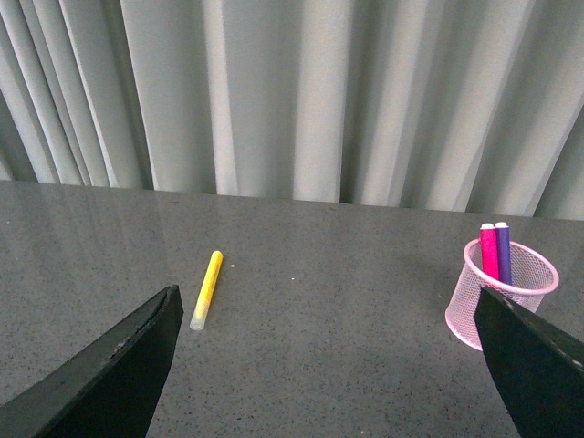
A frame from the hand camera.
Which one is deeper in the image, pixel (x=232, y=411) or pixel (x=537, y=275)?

pixel (x=537, y=275)

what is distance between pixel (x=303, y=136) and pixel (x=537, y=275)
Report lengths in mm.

395

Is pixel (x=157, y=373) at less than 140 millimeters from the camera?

yes

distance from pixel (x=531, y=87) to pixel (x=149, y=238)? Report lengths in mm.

646

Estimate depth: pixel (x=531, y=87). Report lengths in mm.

571

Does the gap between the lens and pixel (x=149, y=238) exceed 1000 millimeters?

no

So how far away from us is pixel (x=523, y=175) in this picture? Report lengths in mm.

628

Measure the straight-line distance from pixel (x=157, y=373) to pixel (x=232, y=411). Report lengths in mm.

276

